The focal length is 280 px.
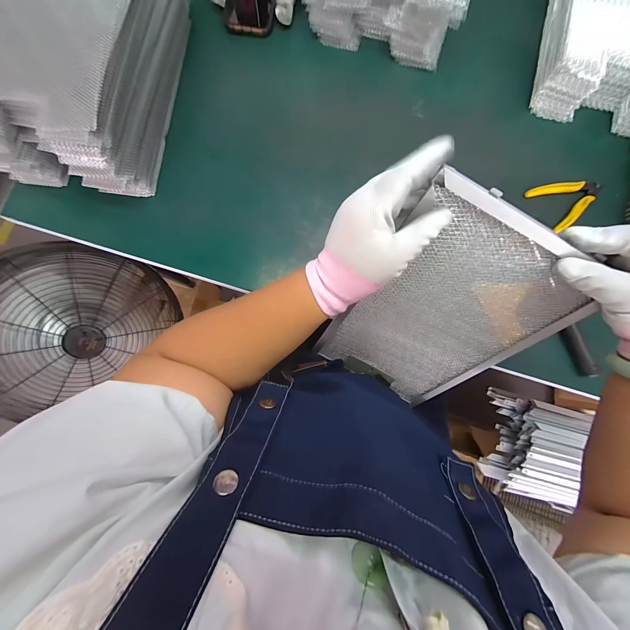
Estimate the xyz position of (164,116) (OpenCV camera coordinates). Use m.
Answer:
(-0.240, -0.317, 0.445)

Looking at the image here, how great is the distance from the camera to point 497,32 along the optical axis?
48.4 centimetres

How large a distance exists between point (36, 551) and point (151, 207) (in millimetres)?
451

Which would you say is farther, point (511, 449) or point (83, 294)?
point (83, 294)

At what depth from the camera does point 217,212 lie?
449 mm

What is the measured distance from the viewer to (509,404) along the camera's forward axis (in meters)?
0.546

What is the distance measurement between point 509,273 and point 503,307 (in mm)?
46

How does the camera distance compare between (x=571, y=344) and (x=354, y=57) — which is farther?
(x=354, y=57)

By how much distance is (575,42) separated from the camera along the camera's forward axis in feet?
1.331

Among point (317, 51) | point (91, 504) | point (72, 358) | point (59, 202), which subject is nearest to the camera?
point (91, 504)

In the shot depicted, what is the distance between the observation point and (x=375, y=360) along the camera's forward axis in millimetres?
449

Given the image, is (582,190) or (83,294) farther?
(83,294)

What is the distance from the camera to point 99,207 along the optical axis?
442mm

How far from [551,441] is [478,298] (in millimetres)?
362

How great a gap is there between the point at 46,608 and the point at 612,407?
42.1 centimetres

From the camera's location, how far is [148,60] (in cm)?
39.4

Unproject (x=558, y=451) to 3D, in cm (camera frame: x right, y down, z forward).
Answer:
(39.7, 22.2, 45.5)

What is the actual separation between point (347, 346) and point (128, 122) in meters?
0.437

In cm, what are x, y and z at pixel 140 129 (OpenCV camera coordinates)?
(-24.7, -26.2, 39.4)

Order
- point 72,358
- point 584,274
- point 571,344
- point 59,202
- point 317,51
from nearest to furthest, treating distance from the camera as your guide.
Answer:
point 584,274, point 571,344, point 59,202, point 317,51, point 72,358

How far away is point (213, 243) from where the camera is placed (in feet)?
1.439

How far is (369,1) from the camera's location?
411 millimetres

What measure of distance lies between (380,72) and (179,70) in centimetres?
33.8
